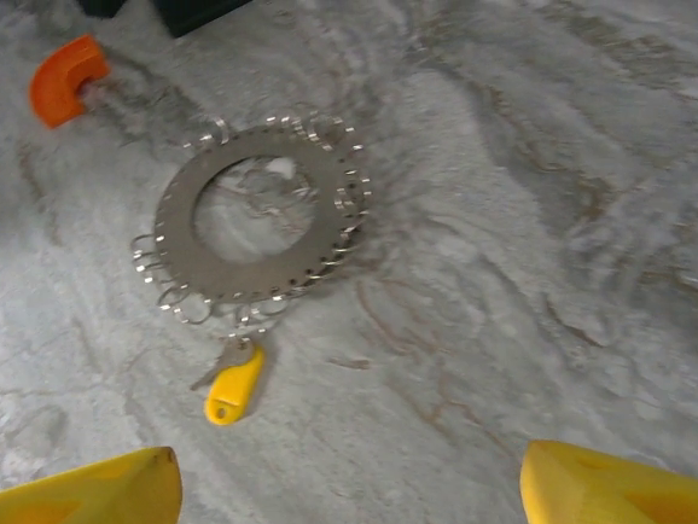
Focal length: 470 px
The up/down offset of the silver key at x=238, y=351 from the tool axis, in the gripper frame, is 7 cm down.
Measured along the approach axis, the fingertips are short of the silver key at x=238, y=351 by 16 cm.
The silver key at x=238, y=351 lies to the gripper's left.
